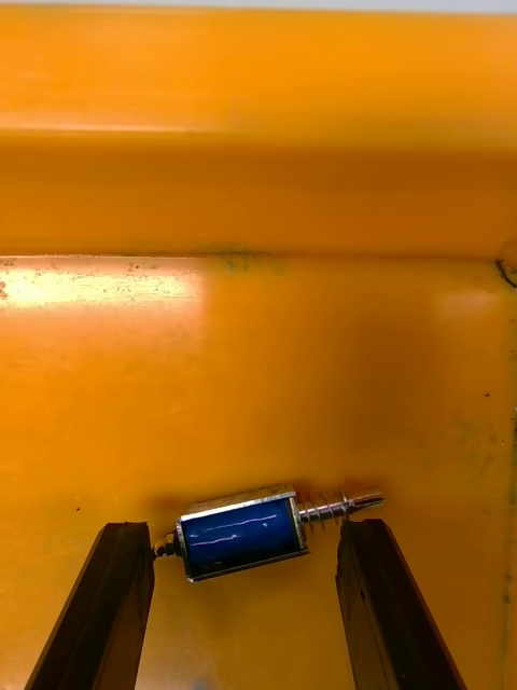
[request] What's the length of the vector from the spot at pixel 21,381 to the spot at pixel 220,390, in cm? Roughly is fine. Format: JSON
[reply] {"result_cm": 5}
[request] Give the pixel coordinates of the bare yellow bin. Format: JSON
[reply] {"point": null}
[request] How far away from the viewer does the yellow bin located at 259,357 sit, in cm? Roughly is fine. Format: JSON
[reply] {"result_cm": 12}
